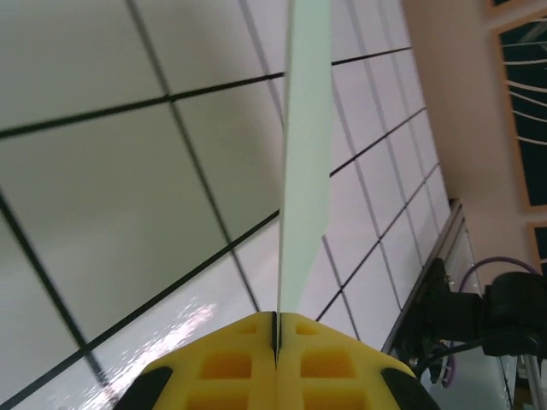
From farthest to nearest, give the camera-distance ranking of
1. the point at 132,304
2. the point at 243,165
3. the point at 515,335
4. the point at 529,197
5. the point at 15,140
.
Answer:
the point at 529,197 > the point at 515,335 > the point at 243,165 > the point at 132,304 > the point at 15,140

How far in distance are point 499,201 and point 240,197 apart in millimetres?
614

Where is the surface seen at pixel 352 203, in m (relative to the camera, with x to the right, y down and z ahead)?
(0.084, -0.003, 0.353)

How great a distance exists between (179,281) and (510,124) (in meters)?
0.642

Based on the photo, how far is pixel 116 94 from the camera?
0.179 m

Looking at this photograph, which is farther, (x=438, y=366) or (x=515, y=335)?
(x=438, y=366)

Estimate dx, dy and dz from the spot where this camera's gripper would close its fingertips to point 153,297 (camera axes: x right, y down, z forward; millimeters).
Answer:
(-65, 15, 88)

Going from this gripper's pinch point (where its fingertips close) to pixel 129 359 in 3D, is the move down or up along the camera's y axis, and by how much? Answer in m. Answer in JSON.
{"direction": "down", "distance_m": 0.043}

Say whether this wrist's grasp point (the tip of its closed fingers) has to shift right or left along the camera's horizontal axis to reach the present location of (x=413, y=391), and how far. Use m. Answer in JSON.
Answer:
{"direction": "right", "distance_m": 0.022}

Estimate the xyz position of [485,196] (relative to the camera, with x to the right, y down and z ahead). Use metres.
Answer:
(0.417, -0.021, 0.653)

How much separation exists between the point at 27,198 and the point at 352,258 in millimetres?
276

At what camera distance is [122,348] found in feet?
0.548

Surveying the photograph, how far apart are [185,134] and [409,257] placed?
358mm

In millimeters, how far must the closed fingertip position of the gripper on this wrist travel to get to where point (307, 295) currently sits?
192

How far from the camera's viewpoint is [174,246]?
194 mm

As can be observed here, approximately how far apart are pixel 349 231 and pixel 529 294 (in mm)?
222

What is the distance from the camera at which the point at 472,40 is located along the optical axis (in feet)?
1.867

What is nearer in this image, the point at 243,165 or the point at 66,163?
the point at 66,163

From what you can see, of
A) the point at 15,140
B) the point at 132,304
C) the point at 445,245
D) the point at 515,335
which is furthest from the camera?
the point at 445,245

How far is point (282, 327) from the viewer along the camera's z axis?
7.9 centimetres

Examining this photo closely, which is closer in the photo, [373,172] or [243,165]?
[243,165]

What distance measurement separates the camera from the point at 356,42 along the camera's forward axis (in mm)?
404

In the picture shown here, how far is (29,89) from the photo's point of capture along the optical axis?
14.9 centimetres

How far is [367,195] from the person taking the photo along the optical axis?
0.378 metres

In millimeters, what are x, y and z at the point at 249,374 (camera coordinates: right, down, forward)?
(-4, 31, 61)

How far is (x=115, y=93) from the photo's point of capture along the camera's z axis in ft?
0.585

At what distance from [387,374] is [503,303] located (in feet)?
1.313
